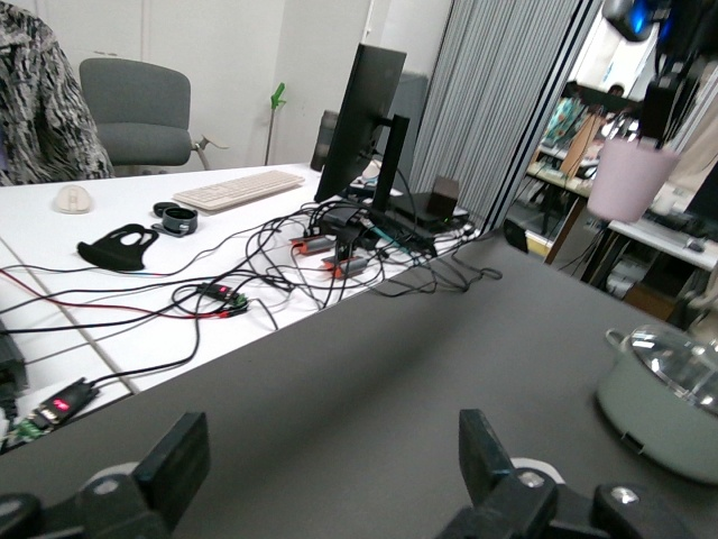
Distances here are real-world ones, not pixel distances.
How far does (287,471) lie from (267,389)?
0.439 ft

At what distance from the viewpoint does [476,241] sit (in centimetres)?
134.7

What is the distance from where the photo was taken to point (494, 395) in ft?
2.424

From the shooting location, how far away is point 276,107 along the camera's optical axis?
255.5 centimetres

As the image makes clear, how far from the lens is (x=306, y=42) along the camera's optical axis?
2372 mm

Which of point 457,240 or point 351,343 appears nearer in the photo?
point 351,343

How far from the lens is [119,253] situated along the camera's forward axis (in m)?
0.826

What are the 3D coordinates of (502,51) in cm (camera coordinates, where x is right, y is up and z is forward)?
(73.5, 117.5, 227.5)

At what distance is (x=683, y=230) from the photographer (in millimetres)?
2222

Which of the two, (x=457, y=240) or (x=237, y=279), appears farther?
(x=457, y=240)

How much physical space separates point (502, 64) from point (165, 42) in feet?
5.531

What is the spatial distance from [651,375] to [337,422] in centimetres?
49.1

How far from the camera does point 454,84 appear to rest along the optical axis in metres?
2.477

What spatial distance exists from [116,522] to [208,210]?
1064 millimetres

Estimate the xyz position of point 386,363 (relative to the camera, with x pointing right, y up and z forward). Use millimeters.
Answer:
(41, -151, 740)

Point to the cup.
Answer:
(628, 179)

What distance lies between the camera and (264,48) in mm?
2431

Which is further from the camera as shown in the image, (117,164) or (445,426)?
(117,164)
